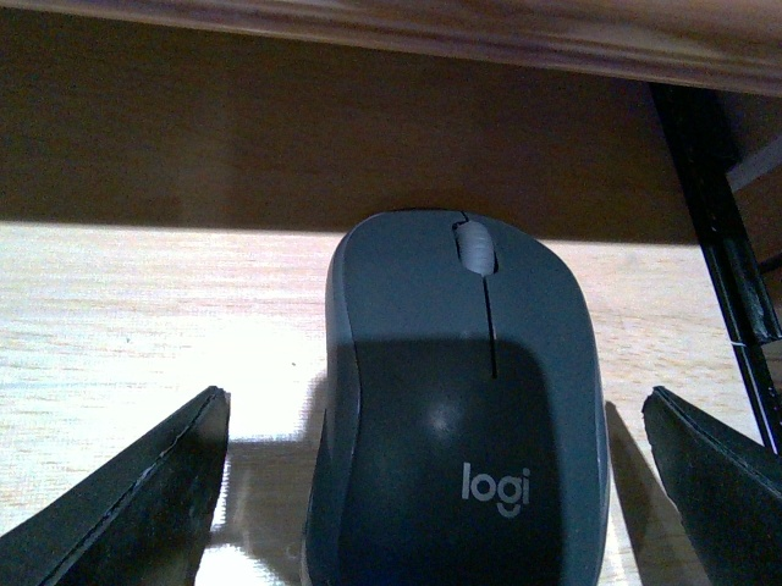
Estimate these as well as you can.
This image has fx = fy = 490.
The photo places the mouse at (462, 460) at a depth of 8.1 cm.
